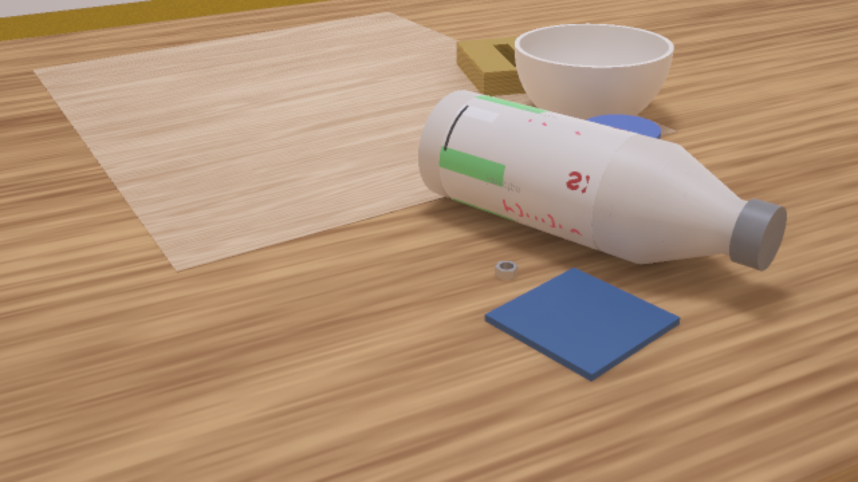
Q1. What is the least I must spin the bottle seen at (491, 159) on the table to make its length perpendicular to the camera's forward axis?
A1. around 41°

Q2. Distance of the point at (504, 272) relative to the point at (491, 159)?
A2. around 6 cm

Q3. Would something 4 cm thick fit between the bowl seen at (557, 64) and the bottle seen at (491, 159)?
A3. yes

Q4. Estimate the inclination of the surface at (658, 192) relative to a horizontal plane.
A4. around 54°

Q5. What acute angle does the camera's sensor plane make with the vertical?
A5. around 28°

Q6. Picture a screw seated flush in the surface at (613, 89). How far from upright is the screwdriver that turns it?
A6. around 78°

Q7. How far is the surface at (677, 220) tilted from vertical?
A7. around 14°

